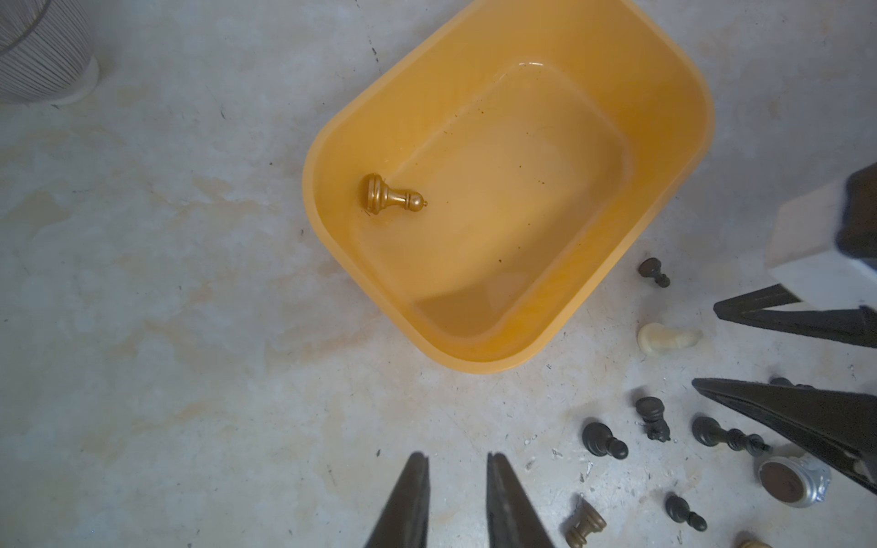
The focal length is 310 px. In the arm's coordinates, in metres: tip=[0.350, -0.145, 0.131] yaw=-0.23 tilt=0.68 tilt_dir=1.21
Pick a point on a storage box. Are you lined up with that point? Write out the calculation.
Storage box: at (664, 123)
Spot straight below the gripper: (426, 400)
Offset right in the picture ≈ 0.165 m
Offset up in the picture ≈ 0.181 m
Picture right, in the arm's axes = (cos(yaw), sin(yaw)) = (cos(-0.23), sin(-0.23)) = (0.974, -0.228)
Picture up, in the arm's axes = (-sin(yaw), cos(yaw)) = (0.228, 0.974)
Move = offset right · picture right + offset up · picture up = 0.165 · (0.974, -0.228) + 0.181 · (0.228, 0.974) = (0.202, 0.139) m
New position = tip + move = (0.350, -0.145) + (0.202, 0.139) = (0.552, -0.006) m
Distance to move = √(0.202² + 0.139²) = 0.245 m
Lined up (within 0.02 m)? 0.245 ≥ 0.02, so no
